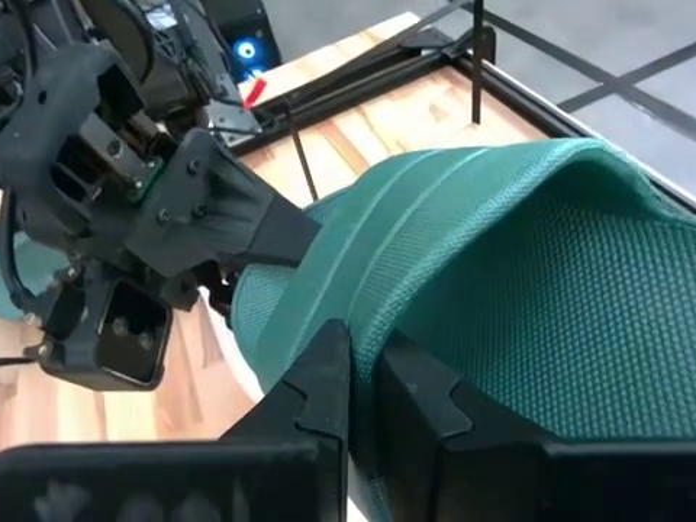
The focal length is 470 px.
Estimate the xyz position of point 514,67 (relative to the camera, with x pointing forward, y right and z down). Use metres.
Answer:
(2.114, 0.732, -0.858)

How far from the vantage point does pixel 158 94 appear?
511 mm

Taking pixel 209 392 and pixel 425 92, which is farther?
pixel 425 92

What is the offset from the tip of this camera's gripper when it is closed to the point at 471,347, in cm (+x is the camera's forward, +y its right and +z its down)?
(4.0, 3.4, 0.9)

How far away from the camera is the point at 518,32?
2267mm

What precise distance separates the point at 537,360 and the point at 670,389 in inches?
1.26

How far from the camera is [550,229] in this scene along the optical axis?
144 mm

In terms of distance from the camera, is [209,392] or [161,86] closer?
[209,392]

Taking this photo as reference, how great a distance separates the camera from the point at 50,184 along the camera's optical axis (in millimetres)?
138

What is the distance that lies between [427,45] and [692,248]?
2.032 feet

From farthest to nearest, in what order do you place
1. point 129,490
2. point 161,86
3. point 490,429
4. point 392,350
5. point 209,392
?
point 161,86 → point 209,392 → point 392,350 → point 490,429 → point 129,490

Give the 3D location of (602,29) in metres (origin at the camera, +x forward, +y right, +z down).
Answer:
(2.148, 1.137, -1.036)

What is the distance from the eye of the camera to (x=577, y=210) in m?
0.141

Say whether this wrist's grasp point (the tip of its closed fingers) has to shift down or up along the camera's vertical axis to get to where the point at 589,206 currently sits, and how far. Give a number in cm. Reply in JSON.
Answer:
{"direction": "up", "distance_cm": 3.4}

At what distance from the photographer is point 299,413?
2.54 inches

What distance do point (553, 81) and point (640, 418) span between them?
2.170 meters

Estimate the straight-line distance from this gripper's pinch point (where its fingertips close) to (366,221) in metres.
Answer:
0.033

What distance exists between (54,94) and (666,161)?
1896mm

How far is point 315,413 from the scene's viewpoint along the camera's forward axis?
0.065m

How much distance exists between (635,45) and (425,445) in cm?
248.7

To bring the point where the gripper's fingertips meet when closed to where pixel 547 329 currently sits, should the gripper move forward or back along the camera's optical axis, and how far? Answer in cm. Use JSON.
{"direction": "forward", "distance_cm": 3.3}

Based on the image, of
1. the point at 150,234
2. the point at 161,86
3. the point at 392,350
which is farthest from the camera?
the point at 161,86

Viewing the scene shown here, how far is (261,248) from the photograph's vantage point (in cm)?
16.7

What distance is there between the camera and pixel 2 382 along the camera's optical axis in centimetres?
46.6

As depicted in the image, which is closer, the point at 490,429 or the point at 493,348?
the point at 490,429

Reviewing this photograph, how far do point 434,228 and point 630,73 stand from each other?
226.1cm

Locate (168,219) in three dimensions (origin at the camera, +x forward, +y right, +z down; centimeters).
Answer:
(16.9, -6.6, -1.5)
